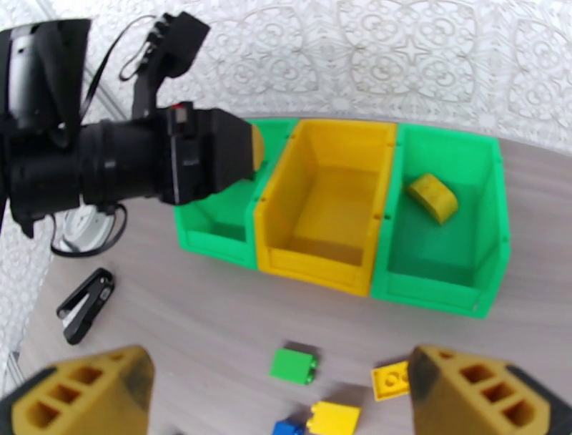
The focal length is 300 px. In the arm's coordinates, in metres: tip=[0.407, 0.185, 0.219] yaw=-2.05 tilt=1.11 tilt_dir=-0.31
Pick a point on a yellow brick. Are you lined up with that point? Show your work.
Yellow brick: at (332, 418)
Going straight down, the gripper lands at: (356, 384)
Offset right in the picture ≈ -0.019 m
Offset up in the picture ≈ -0.033 m
Picture right, in the arm's axes = (cos(yaw), sin(yaw)) = (cos(-2.05), sin(-2.05)) = (-0.461, -0.887)
Picture up, in the arm's axes = (-sin(yaw), cos(yaw)) = (0.887, -0.461)
Move = offset right × picture right + offset up × picture up = -0.019 × (-0.461, -0.887) + (-0.033) × (0.887, -0.461) = (-0.021, 0.032) m
Goal = tip + move = (0.407, 0.185) + (-0.021, 0.032) = (0.386, 0.217) m
Length of the move = √((-0.021)² + 0.032²) = 0.038 m
Lined up (within 0.02 m)? 0.038 ≥ 0.02, so no
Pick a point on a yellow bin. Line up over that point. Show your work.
Yellow bin: at (318, 212)
Going straight down, the gripper lands at: (356, 384)
Offset right in the picture ≈ -0.026 m
Offset up in the picture ≈ 0.203 m
Picture right, in the arm's axes = (cos(yaw), sin(yaw)) = (cos(-2.05), sin(-2.05)) = (-0.461, -0.887)
Picture up, in the arm's axes = (-sin(yaw), cos(yaw)) = (0.887, -0.461)
Move = offset right × picture right + offset up × picture up = -0.026 × (-0.461, -0.887) + 0.203 × (0.887, -0.461) = (0.192, -0.071) m
Goal = tip + move = (0.407, 0.185) + (0.192, -0.071) = (0.599, 0.114) m
Length of the move = √(0.192² + (-0.071)²) = 0.205 m
Already lined up (within 0.02 m)? 0.205 ≥ 0.02, so no
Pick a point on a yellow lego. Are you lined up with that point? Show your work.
Yellow lego: at (432, 194)
Going straight down, the gripper lands at: (356, 384)
Offset right in the picture ≈ 0.111 m
Offset up in the picture ≈ 0.185 m
Picture right, in the arm's axes = (cos(yaw), sin(yaw)) = (cos(-2.05), sin(-2.05)) = (-0.461, -0.887)
Picture up, in the arm's axes = (-sin(yaw), cos(yaw)) = (0.887, -0.461)
Move = offset right × picture right + offset up × picture up = 0.111 × (-0.461, -0.887) + 0.185 × (0.887, -0.461) = (0.113, -0.184) m
Goal = tip + move = (0.407, 0.185) + (0.113, -0.184) = (0.520, 0.001) m
Length of the move = √(0.113² + (-0.184)²) = 0.216 m
Lined up (within 0.02 m)? 0.216 ≥ 0.02, so no
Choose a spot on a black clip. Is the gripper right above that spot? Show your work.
Black clip: at (98, 287)
Going straight down, the gripper lands at: (356, 384)
Offset right in the picture ≈ -0.370 m
Offset up in the picture ≈ 0.125 m
Picture right, in the arm's axes = (cos(yaw), sin(yaw)) = (cos(-2.05), sin(-2.05)) = (-0.461, -0.887)
Picture up, in the arm's axes = (-sin(yaw), cos(yaw)) = (0.887, -0.461)
Move = offset right × picture right + offset up × picture up = -0.370 × (-0.461, -0.887) + 0.125 × (0.887, -0.461) = (0.281, 0.271) m
Goal = tip + move = (0.407, 0.185) + (0.281, 0.271) = (0.688, 0.456) m
Length of the move = √(0.281² + 0.271²) = 0.390 m
Lined up (within 0.02 m)? 0.390 ≥ 0.02, so no
